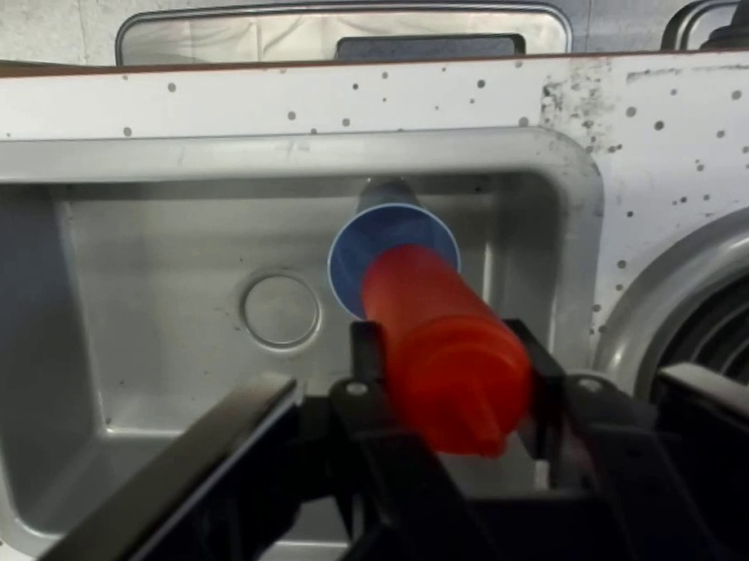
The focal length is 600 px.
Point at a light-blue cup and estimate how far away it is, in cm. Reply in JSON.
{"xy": [392, 223], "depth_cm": 21.9}
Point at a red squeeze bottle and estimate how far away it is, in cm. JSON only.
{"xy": [458, 365], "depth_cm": 13.3}
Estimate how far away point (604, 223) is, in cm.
21.1
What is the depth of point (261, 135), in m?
0.21
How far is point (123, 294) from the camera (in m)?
0.31
